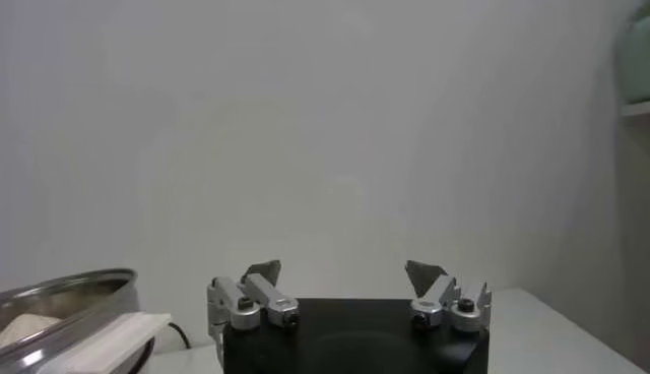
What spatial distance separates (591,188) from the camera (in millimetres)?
575

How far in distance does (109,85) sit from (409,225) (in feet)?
1.978

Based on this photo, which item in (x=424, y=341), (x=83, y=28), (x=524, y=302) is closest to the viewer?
(x=424, y=341)

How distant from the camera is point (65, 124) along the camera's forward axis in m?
0.615

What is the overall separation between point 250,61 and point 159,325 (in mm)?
459

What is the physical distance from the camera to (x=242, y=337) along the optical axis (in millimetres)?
132

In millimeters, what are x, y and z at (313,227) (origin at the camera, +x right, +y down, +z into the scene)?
(-28, 70, 601)

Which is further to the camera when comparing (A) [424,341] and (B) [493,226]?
(B) [493,226]

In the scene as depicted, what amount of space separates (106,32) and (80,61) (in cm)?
7.2

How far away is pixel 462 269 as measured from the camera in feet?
1.961

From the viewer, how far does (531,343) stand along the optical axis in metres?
0.442

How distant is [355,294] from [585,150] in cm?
47.2

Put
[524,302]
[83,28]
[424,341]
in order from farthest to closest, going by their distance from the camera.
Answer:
[83,28], [524,302], [424,341]

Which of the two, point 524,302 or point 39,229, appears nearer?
point 524,302

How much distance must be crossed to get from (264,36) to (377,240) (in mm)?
409

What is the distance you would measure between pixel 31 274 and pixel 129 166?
29.7cm

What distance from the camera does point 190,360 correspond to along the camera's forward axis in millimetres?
585

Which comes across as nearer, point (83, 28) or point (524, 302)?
point (524, 302)

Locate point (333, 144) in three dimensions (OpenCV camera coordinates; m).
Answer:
(0.008, -0.076, 0.585)

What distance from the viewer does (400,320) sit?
14.6cm

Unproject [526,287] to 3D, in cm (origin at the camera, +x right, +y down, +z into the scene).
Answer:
(35.8, 17.8, 59.7)

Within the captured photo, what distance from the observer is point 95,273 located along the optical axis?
0.404 m

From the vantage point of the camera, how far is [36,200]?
0.632m
